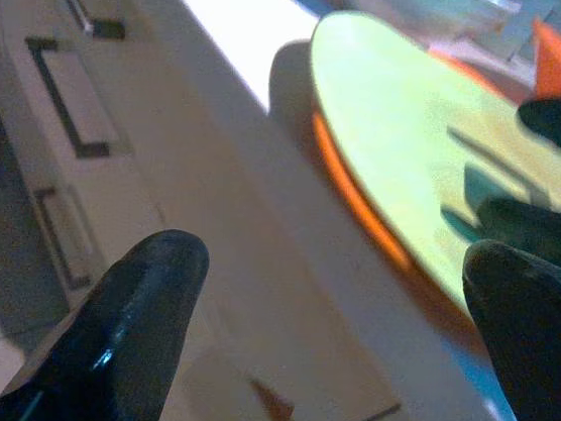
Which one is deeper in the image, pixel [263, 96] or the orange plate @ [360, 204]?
Pixel [263, 96].
